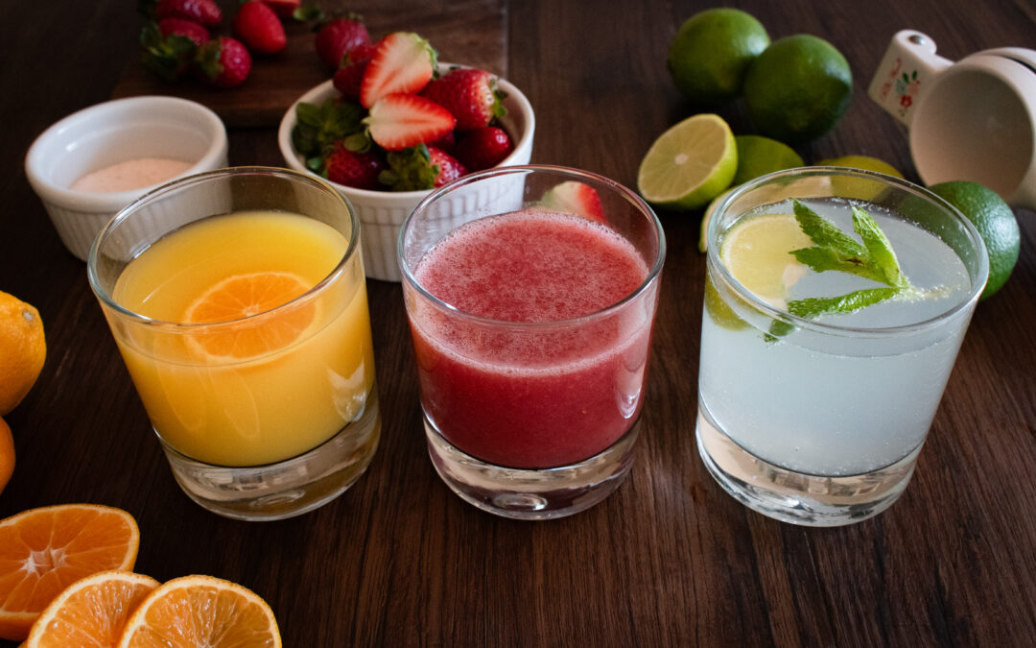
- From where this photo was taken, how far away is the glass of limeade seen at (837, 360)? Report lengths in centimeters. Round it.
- 40 cm
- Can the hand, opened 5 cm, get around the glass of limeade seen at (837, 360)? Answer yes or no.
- no
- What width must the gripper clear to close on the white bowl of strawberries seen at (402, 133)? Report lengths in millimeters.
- 95 mm
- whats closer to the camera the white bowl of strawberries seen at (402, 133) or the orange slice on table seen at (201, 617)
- the orange slice on table
